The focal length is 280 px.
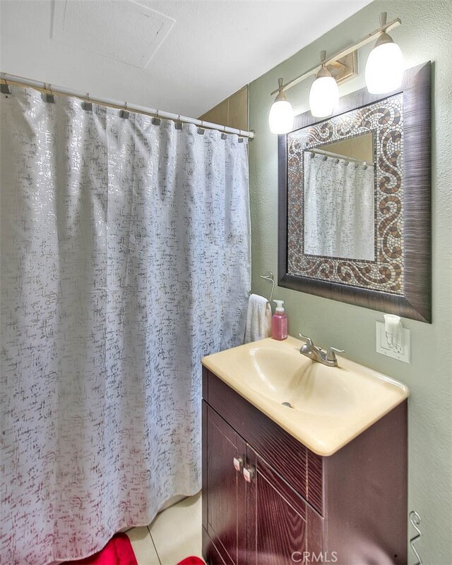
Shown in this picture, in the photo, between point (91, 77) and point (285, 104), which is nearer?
point (285, 104)

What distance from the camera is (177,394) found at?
145cm

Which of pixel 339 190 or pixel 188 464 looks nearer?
pixel 339 190

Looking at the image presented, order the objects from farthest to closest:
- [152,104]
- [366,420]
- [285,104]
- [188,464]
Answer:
[152,104] > [188,464] > [285,104] > [366,420]

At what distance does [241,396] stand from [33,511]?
39.1 inches

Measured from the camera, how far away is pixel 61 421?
1176mm

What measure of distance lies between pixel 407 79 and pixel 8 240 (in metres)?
1.50

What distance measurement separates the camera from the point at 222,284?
1.59 meters

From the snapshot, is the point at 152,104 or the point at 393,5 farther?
the point at 152,104

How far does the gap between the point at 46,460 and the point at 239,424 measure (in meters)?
0.82

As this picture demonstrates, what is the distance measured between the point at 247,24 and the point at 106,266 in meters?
1.14

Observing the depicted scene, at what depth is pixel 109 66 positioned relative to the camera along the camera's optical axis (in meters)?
1.41

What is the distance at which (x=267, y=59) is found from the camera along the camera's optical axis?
4.44 feet

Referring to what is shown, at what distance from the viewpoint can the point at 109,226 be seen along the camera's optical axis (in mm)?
1219

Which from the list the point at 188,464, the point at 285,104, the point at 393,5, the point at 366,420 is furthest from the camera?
the point at 188,464

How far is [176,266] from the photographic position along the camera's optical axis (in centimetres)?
140

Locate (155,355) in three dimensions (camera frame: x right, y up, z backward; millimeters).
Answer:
(-344, -356, -1370)

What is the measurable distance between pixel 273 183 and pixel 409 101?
66 centimetres

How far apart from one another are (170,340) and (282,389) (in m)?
0.59

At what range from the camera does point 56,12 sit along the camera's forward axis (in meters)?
1.07

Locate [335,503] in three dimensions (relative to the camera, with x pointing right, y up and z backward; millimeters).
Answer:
(289, -583, -743)

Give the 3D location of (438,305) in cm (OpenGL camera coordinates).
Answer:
(68, -7, -91)

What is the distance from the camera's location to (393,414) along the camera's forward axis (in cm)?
93
